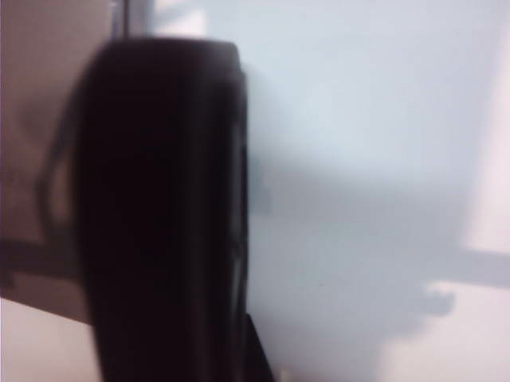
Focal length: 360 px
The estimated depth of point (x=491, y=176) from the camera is 9.9 centimetres.
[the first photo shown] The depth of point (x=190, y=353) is 8.5 centimetres.
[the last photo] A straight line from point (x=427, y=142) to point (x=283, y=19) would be 5.0 centimetres long.
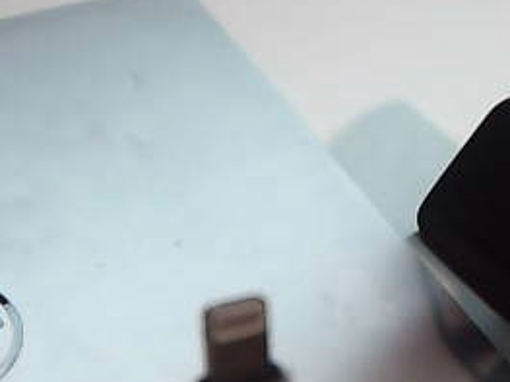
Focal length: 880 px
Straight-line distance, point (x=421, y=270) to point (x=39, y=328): 14.2 centimetres.
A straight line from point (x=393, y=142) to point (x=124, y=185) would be 13.9 centimetres long.
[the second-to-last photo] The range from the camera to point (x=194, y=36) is 10.0 centimetres.
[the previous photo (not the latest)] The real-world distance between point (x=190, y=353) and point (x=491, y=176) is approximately 9.1 centimetres.
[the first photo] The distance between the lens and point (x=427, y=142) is 9.8 centimetres.
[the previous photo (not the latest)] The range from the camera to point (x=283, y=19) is 9.4 centimetres.
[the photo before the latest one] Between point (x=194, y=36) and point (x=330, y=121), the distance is 4.4 centimetres.
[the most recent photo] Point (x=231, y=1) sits 43.5 centimetres from the camera.
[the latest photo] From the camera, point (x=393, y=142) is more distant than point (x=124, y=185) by 8.3 centimetres.
